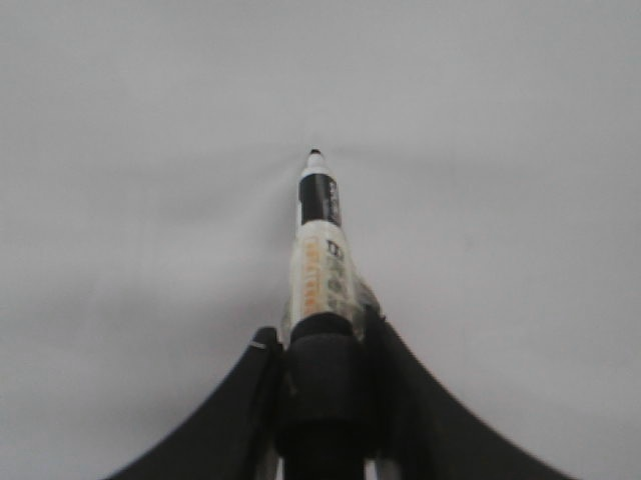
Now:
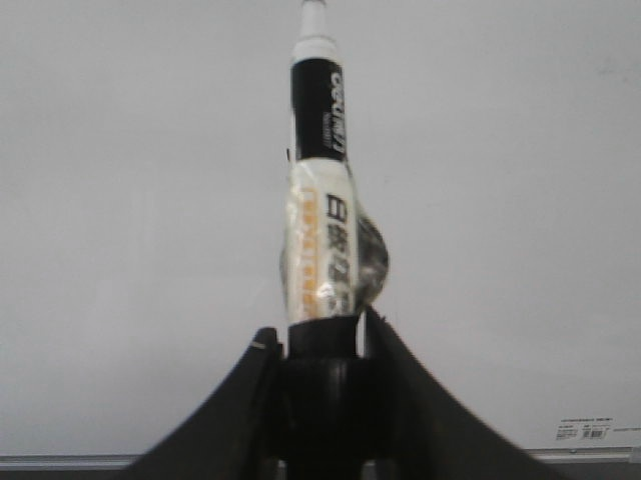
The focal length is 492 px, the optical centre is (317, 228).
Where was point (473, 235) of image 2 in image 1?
[581, 336]
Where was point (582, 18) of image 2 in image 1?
out of view
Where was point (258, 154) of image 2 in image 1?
[284, 219]
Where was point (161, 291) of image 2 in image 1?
[142, 388]
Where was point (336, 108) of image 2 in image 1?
moved
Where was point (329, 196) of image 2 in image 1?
moved
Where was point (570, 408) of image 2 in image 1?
out of view
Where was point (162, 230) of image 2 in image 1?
[144, 313]
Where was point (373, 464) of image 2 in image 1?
on the gripper
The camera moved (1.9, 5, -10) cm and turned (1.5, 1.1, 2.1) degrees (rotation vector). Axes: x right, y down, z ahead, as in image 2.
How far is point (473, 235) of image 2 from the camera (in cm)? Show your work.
In image 1: (581, 336)
Lens distortion: small
With the camera's turn undone = (581, 336) rotated by (-1.5, -1.1, -2.1) degrees = (574, 339)
Parallax in y = 339 - 235 = 104 px
Pixels from centre = 339 - 228 = 111 px
Depth = (focal length × move down - pixels from centre × move ahead) / parallax = (492 × 5 - 111 × (-10)) / 104 = (2460 - (-1110)) / 104 = 3570 / 104 = 34.3 cm
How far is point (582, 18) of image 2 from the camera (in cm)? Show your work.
In image 1: out of view, so can't triangulate
Depth by eye ≈ 28.4 cm
